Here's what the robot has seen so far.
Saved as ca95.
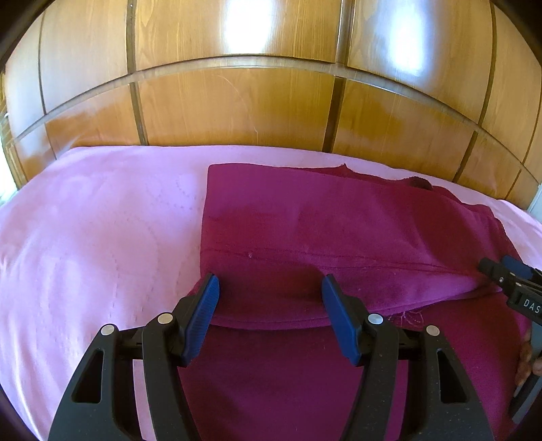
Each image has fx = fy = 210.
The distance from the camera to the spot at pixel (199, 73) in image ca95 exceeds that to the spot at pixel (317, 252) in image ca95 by 14.3 centimeters.
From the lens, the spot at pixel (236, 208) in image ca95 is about 16.2 centimeters away.
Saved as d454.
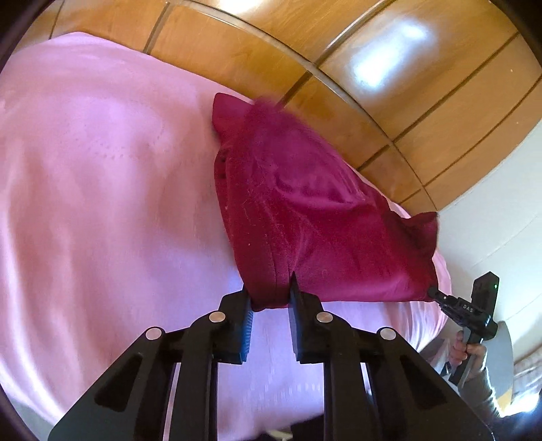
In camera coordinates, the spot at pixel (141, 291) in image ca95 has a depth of 13.7 centimeters.
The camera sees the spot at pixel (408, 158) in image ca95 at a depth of 36.9 centimeters.
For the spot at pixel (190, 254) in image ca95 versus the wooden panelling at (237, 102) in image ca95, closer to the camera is the spot at pixel (190, 254) in image ca95.
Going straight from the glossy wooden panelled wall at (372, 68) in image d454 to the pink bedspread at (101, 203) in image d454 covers 65.0 centimeters.
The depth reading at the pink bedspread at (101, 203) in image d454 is 13.3 centimeters.
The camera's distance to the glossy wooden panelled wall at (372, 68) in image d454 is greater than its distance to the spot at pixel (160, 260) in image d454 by 24.9 centimeters.
